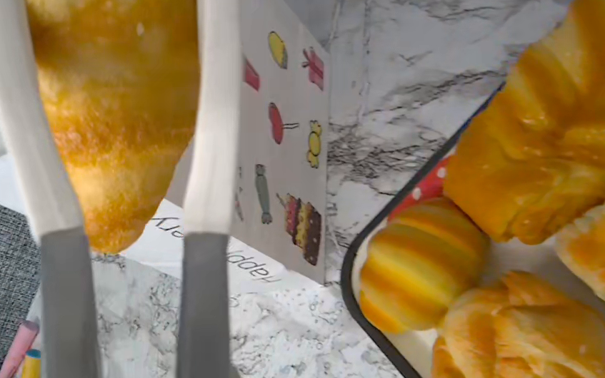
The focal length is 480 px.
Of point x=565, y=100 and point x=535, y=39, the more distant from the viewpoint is point x=535, y=39.
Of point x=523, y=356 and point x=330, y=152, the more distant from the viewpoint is point x=330, y=152.
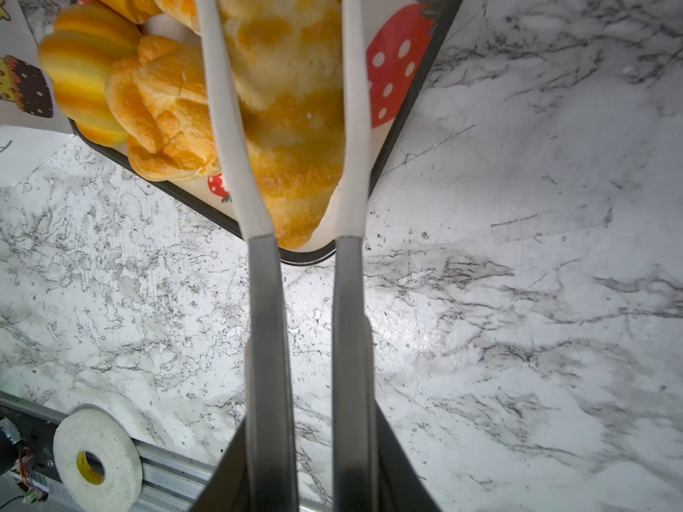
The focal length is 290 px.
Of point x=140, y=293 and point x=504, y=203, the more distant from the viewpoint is point x=140, y=293.
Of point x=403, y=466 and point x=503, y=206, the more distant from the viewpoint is point x=503, y=206.
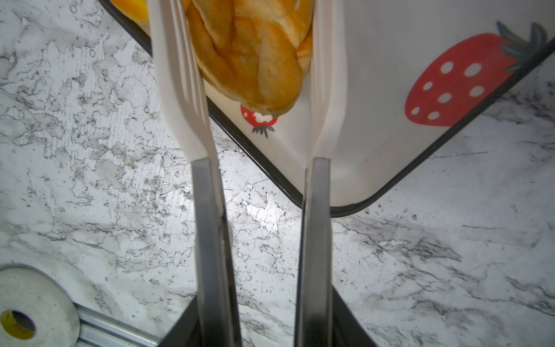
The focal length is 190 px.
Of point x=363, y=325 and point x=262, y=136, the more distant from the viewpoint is point x=363, y=325.
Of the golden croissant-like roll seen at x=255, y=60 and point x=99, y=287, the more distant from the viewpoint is point x=99, y=287.
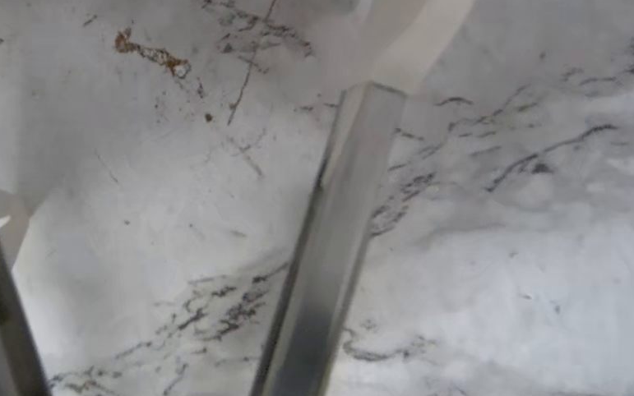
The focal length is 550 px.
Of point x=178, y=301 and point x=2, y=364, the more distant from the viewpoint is point x=178, y=301.
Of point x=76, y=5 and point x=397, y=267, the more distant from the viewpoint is point x=397, y=267.
